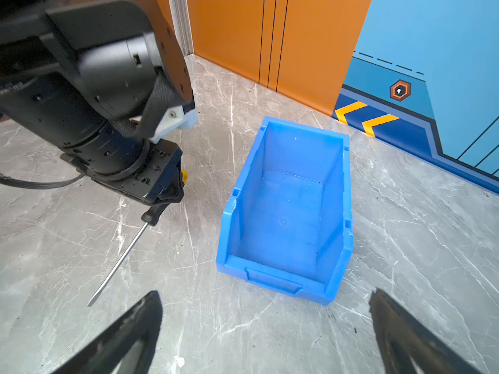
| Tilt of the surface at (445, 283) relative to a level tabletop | 0 degrees |
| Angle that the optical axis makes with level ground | 51 degrees |
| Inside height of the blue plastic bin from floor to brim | 10.9 centimetres |
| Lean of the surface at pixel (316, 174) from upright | 6 degrees |
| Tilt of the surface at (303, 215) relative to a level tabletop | 3 degrees |
